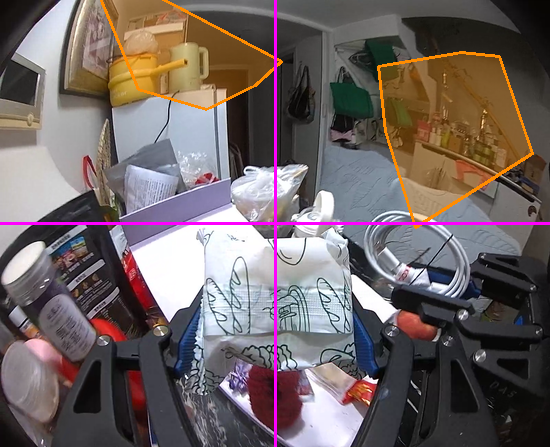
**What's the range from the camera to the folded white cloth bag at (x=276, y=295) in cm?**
9 centimeters

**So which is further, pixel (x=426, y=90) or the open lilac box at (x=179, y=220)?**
pixel (x=426, y=90)

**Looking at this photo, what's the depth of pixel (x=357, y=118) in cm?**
154 centimeters

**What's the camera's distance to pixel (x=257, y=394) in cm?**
18 centimeters

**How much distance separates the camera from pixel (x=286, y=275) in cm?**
9 centimeters

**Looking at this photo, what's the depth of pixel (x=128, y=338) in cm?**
21 centimeters

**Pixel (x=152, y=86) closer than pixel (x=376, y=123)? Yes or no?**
yes

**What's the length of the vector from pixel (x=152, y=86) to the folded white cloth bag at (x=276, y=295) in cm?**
85 centimeters

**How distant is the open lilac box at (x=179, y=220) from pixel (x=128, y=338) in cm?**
20 centimeters

